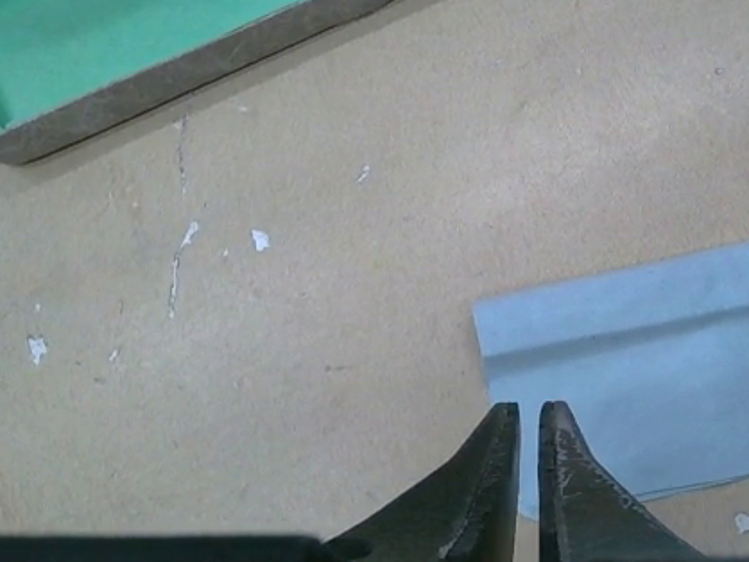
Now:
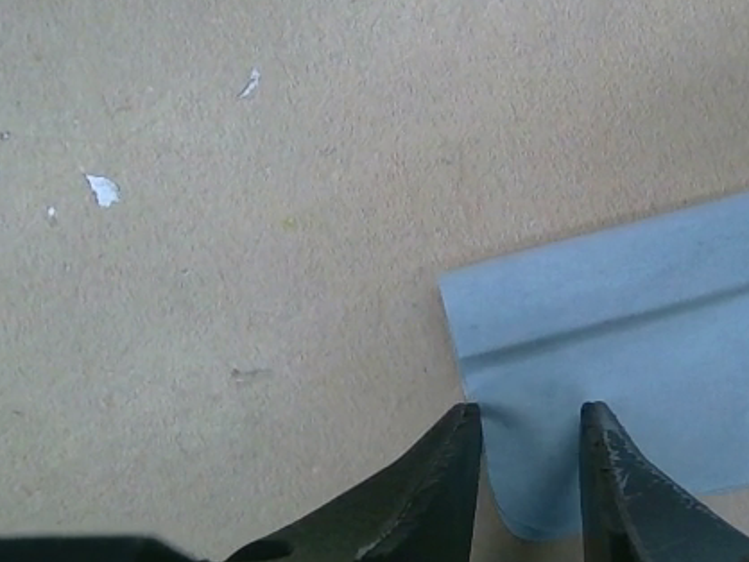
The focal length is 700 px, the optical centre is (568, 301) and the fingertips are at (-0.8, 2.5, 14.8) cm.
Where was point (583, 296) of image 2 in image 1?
[574, 316]
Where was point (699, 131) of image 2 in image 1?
[673, 209]
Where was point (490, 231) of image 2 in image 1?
[517, 275]
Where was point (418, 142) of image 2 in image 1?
[470, 213]
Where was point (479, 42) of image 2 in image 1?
[516, 149]
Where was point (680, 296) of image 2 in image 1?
[648, 320]
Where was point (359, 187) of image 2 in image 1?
[427, 242]
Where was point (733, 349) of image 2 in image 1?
[697, 369]
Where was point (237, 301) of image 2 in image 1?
[336, 317]
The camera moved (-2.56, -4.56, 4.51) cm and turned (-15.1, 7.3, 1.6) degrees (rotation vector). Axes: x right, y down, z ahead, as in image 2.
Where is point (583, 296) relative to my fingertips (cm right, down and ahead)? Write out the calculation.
Match in image 1: (574, 316)
Lens distortion: small
With the camera's turn undone = (574, 316) rotated by (15.1, -7.3, -1.6) degrees = (481, 128)
Parallax in y = 128 − 296 = -168 px
Pixels from centre = 128 − 301 = -173 px
Depth = (focal length × move down − pixels from centre × move ahead) / parallax = (700 × (-4.56) − (-173) × 4.51) / (-168) = (-3192 − (-780.23)) / (-168) = -2411.77 / (-168) = 14.4 cm
Right of the camera = (x − centre x) × depth / focal length = (583 − 568) × 14.4 / 700 = 0.3 cm
Down from the camera = (y − centre y) × depth / focal length = (296 − 301) × 14.4 / 700 = -0.1 cm
From the fingertips = (right, down, depth) − fingertips = (0.3, -0.1, 14.4) − (-0.8, 2.5, 14.8) = (1.1, -2.6, -0.4) cm
If I closed now, would that point be between the fingertips? no
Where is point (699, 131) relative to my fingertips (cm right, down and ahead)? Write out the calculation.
Match in image 1: (673, 209)
Lens distortion: small
With the camera's turn undone = (673, 209) rotated by (15.1, -7.3, -1.6) degrees = (581, 10)
Parallax in y = 10 − 131 = -121 px
Pixels from centre = 10 − 301 = -291 px
Depth = (focal length × move down − pixels from centre × move ahead) / parallax = (700 × (-4.56) − (-291) × 4.51) / (-121) = (-3192 − (-1312.41)) / (-121) = -1879.59 / (-121) = 15.5 cm
Right of the camera = (x − centre x) × depth / focal length = (699 − 568) × 15.5 / 700 = 2.9 cm
Down from the camera = (y − centre y) × depth / focal length = (131 − 301) × 15.5 / 700 = -3.8 cm
From the fingertips = (right, down, depth) − fingertips = (2.9, -3.8, 15.5) − (-0.8, 2.5, 14.8) = (3.7, -6.3, 0.7) cm
If I closed now, would that point be between the fingertips? no
